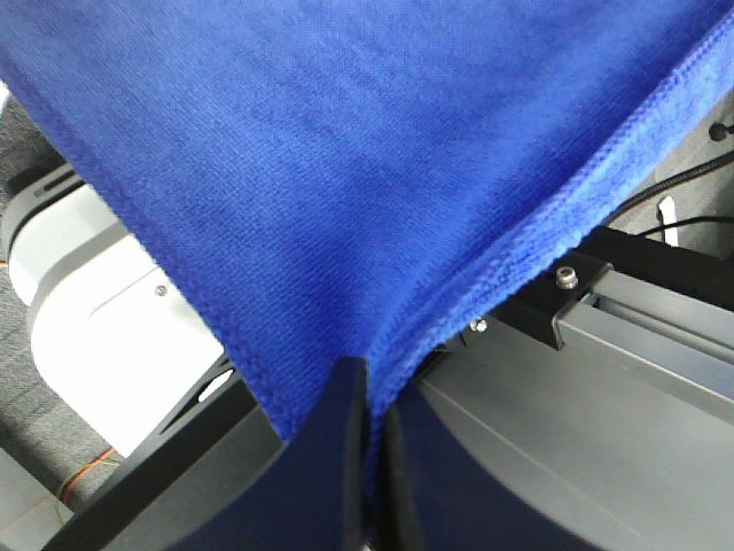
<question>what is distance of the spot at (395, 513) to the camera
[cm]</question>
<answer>It's 6.8 cm away.</answer>
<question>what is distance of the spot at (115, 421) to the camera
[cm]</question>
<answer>It's 46.3 cm away.</answer>
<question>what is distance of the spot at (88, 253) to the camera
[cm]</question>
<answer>It's 43.7 cm away.</answer>
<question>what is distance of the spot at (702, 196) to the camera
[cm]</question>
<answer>It's 206.1 cm away.</answer>
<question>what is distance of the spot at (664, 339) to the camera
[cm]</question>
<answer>It's 24.0 cm away.</answer>
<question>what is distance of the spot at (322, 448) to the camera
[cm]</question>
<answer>It's 8.2 cm away.</answer>
